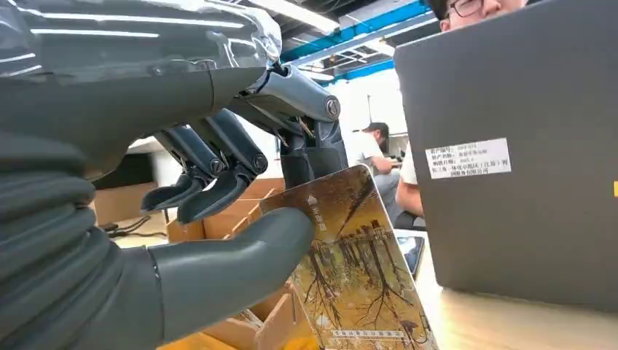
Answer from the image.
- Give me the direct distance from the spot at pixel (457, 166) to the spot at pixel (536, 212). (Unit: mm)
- 70 mm
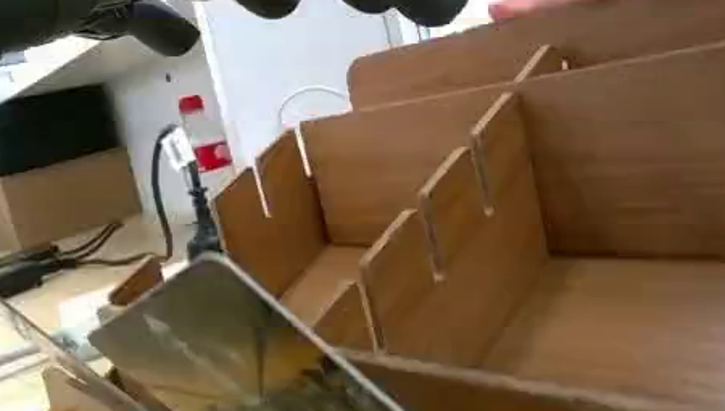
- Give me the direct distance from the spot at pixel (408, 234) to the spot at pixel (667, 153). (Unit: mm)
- 66 mm
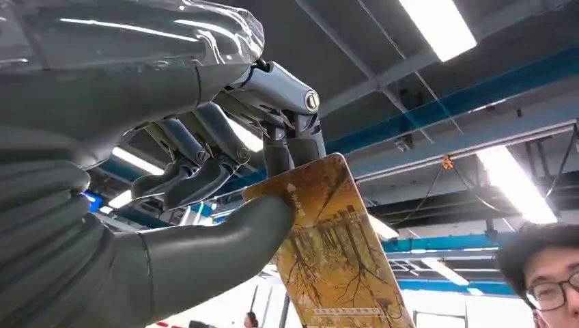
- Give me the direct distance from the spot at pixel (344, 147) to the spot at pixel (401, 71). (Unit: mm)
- 921 mm
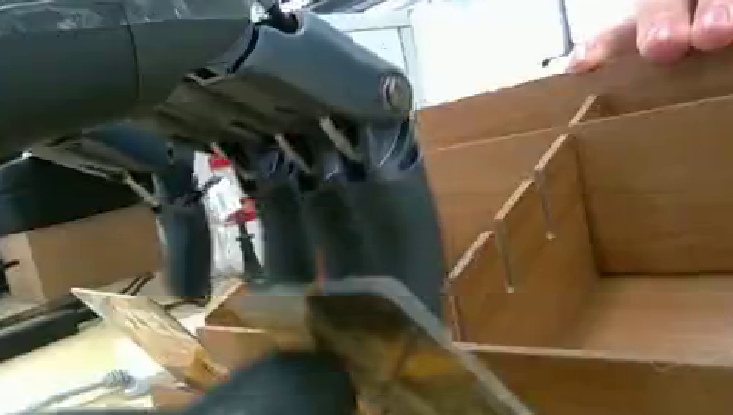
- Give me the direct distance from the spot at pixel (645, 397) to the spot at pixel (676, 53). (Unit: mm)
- 129 mm
